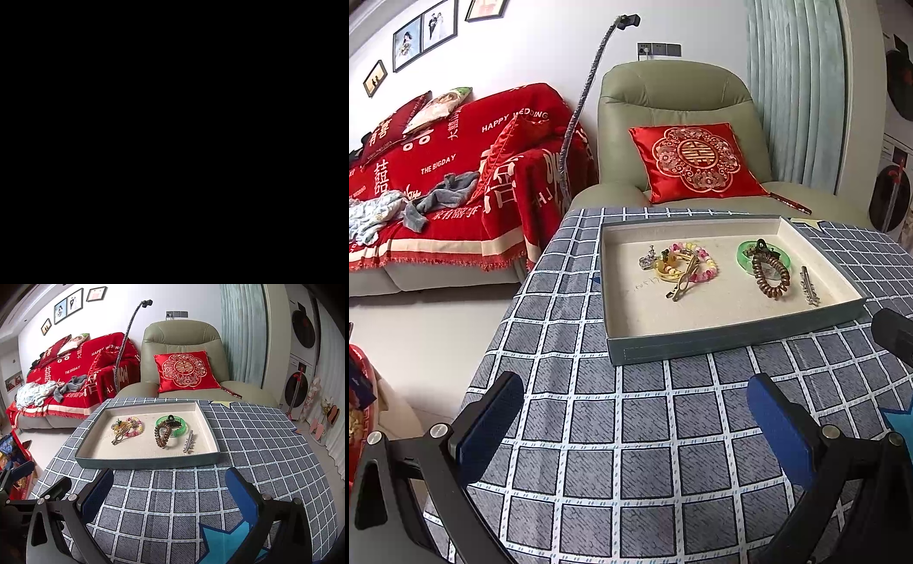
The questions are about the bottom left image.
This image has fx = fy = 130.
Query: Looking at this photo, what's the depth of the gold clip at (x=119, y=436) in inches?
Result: 11.9 inches
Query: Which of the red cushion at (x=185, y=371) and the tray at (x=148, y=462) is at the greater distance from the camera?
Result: the red cushion
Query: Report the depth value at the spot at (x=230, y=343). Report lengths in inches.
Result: 40.8 inches
